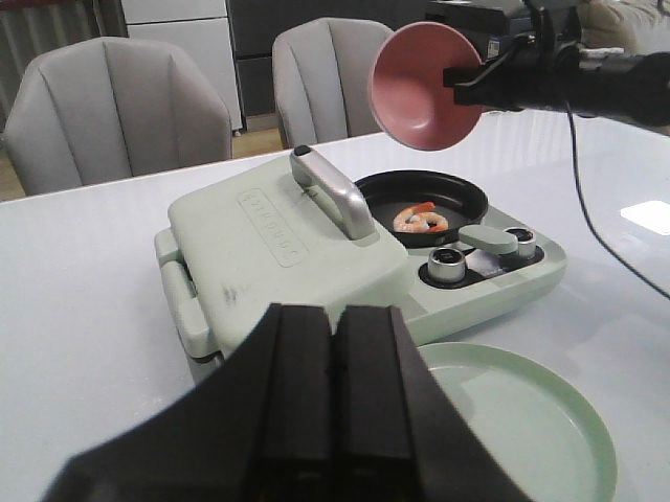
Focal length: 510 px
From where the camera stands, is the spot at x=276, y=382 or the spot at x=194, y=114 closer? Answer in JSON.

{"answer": "spot at x=276, y=382"}

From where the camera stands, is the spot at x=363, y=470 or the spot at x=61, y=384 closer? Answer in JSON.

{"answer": "spot at x=363, y=470"}

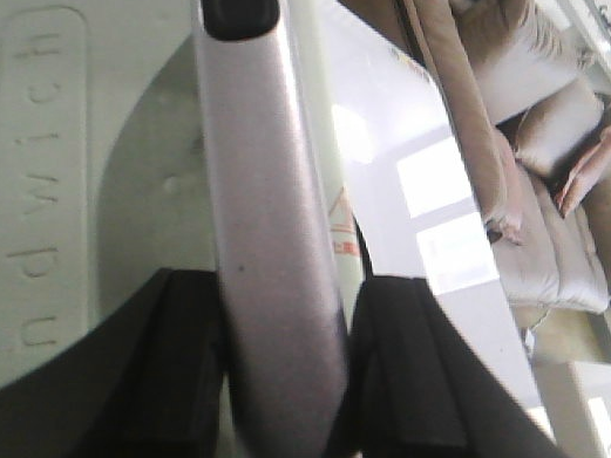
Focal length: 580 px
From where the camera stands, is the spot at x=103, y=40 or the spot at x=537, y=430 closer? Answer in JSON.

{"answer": "spot at x=537, y=430"}

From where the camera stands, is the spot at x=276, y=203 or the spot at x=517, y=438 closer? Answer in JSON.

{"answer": "spot at x=517, y=438"}

